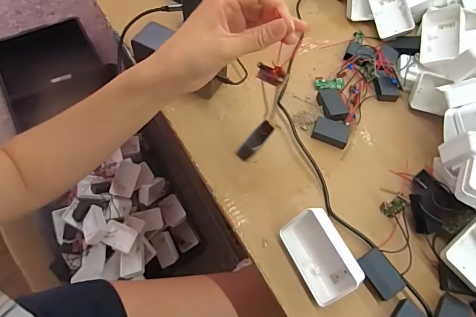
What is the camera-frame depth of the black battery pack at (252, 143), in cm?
42.3
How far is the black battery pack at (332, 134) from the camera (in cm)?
50.1
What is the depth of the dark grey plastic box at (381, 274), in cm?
40.5
